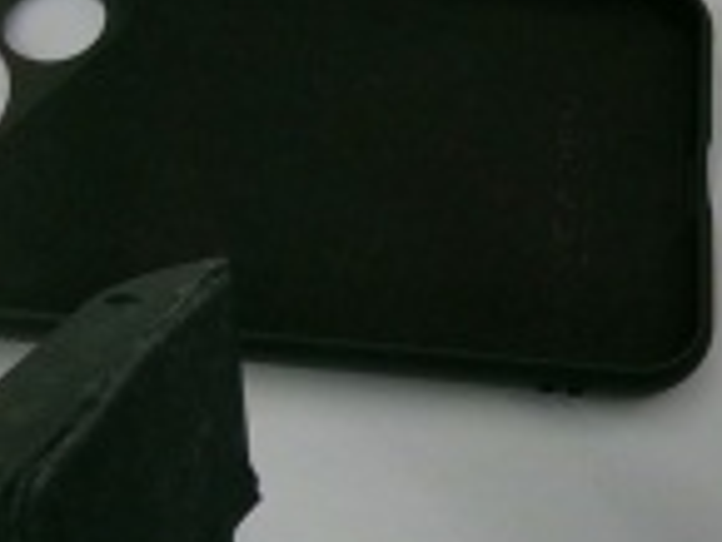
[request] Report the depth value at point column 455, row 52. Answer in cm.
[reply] 19.2 cm
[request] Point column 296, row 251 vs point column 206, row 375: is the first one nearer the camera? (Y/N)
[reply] N
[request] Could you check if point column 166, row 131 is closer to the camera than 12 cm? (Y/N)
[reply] N
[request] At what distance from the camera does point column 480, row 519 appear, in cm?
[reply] 16.0 cm
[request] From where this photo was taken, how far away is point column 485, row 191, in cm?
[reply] 18.1 cm
